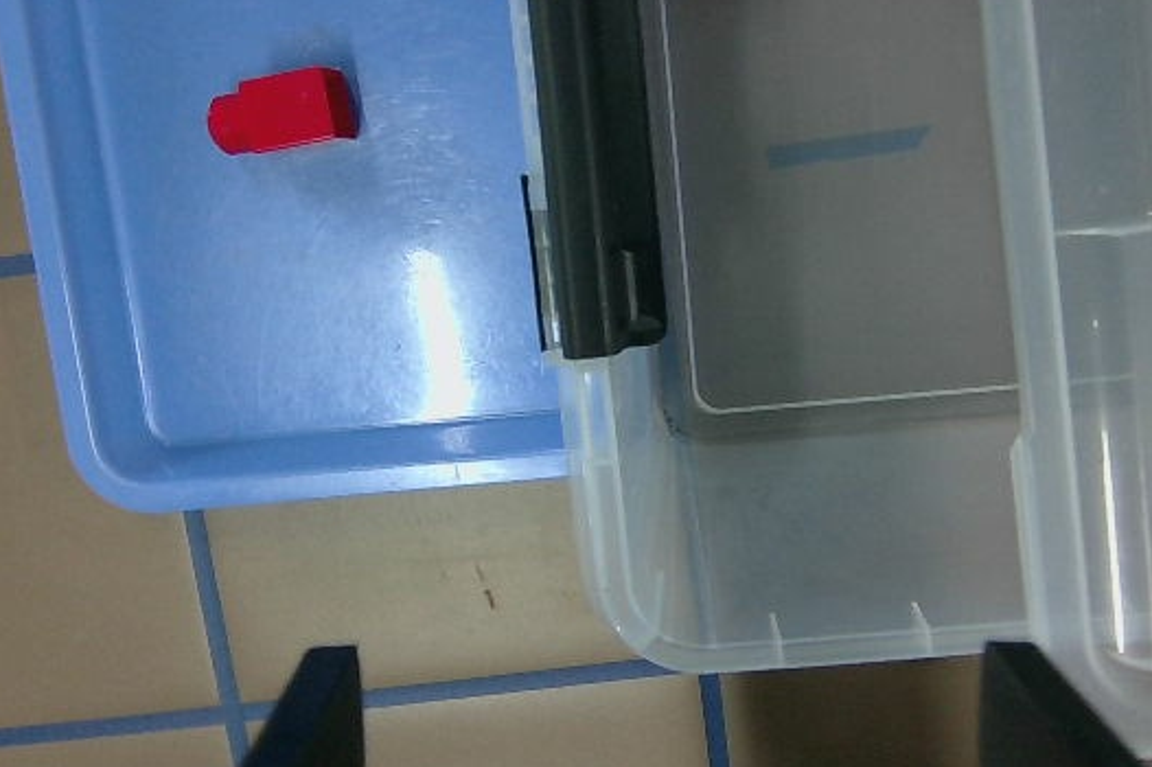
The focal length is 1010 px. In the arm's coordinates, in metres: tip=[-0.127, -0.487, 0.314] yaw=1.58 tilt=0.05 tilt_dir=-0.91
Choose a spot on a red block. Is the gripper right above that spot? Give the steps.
Red block: at (298, 108)
Spot straight below the gripper: (654, 320)
Gap right in the picture ≈ -0.152 m
Gap up in the picture ≈ 0.098 m
Picture right, in the arm's axes = (cos(yaw), sin(yaw)) = (cos(1.58), sin(1.58)) = (-0.009, 1.000)
Picture up, in the arm's axes = (-sin(yaw), cos(yaw)) = (-1.000, -0.009)
Move = gap right · picture right + gap up · picture up = -0.152 · (-0.009, 1.000) + 0.098 · (-1.000, -0.009) = (-0.097, -0.153) m
New position = tip + move = (-0.127, -0.487) + (-0.097, -0.153) = (-0.224, -0.640) m
Length of the move = √((-0.097)² + (-0.153)²) = 0.181 m
Lined up (within 0.02 m)? 0.181 ≥ 0.02, so no
